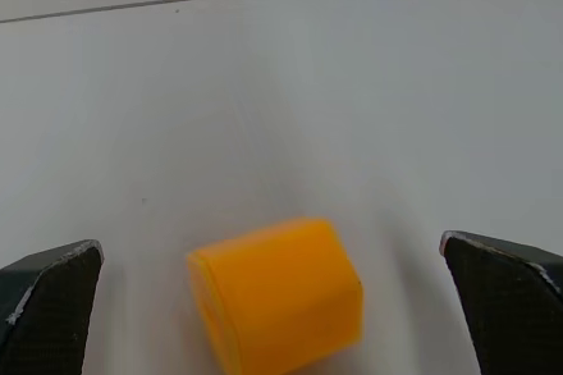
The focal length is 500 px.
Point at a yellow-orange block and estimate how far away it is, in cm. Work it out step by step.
Position in the image: (275, 300)
Edges: (255, 232), (305, 366)
Apparent size = √((305 - 255)² + (366 - 232)²) = 143 px
True size ≈ 2.9 cm
Distance from the camera = focal length · true size / apparent size = 500 · 2.9 / 143 = 10.1 cm
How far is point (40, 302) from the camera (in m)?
0.071
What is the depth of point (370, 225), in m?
0.137
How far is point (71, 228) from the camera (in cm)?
13.2
